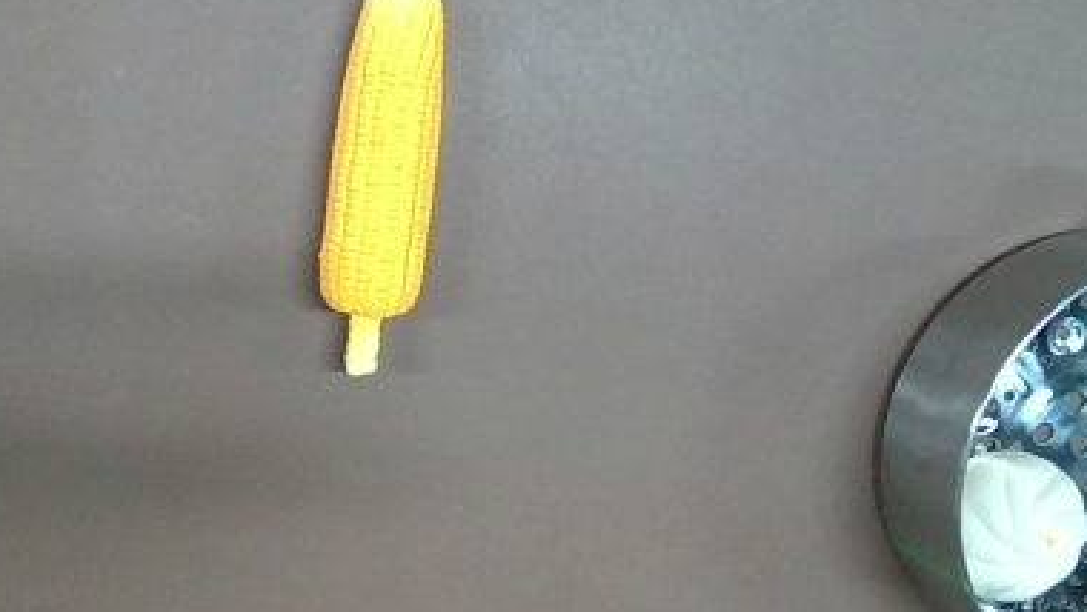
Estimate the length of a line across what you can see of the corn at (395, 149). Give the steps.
Physical span ≈ 4.6 cm
Endpoints: (336, 143), (435, 154)
Span in pixels = √((435 - 336)² + (154 - 143)²) = 100 px
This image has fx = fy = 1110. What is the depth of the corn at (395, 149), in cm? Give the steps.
Distance from the camera = focal length · physical span / span in pixels = 1110 · 4.6 / 100 = 51.1 cm
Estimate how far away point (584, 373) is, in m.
0.573
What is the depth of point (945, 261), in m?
0.576
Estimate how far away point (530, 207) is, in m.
0.554
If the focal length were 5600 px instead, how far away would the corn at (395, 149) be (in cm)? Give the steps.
Distance from the camera = focal length · physical span / span in pixels = 5600 · 4.6 / 100 = 257.6 cm
